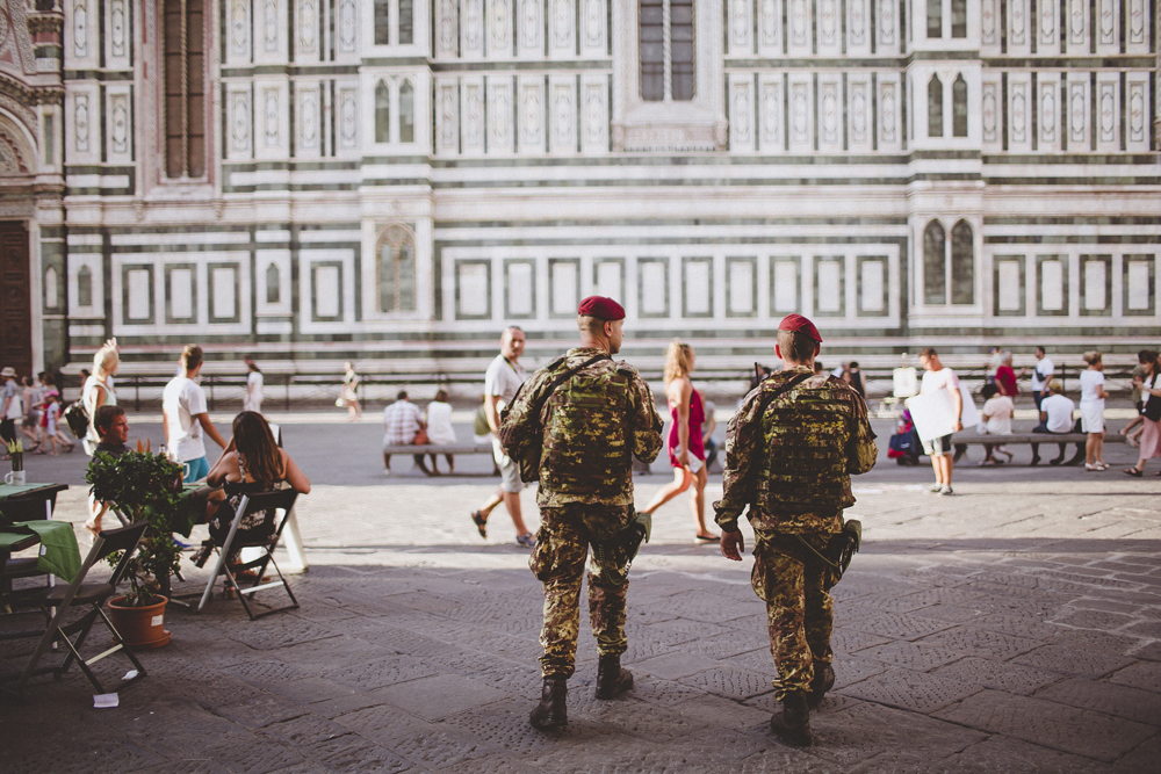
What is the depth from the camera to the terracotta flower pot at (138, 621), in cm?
459.8
